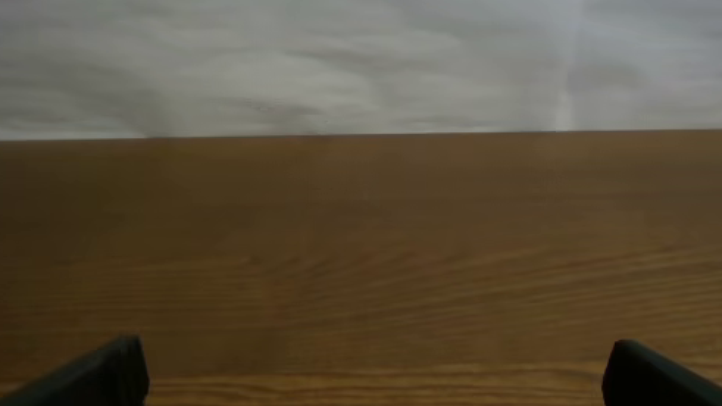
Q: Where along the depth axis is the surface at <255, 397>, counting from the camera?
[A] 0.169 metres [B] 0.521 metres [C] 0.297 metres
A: [C] 0.297 metres
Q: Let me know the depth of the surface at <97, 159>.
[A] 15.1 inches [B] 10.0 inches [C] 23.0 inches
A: [C] 23.0 inches
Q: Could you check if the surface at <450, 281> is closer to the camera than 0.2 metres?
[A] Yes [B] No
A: [B] No
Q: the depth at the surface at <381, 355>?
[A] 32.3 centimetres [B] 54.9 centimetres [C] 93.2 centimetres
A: [A] 32.3 centimetres
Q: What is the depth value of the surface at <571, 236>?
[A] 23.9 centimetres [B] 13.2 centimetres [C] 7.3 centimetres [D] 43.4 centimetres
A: [D] 43.4 centimetres
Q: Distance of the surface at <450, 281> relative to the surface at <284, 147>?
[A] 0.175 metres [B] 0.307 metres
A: [B] 0.307 metres
